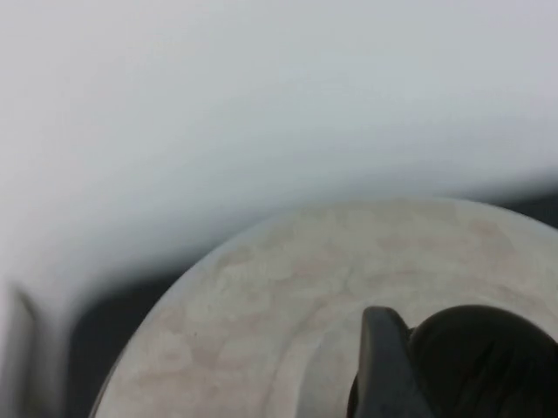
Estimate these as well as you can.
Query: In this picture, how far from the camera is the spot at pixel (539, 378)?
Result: Approximately 8.6 cm
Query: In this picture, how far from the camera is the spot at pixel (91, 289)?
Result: Approximately 42.0 cm
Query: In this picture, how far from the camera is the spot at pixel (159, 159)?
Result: Approximately 37.6 cm
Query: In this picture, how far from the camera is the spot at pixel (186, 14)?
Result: Approximately 30.6 cm
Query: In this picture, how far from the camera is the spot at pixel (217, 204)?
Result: Approximately 41.9 cm
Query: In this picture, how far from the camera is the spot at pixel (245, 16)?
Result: Approximately 31.4 cm
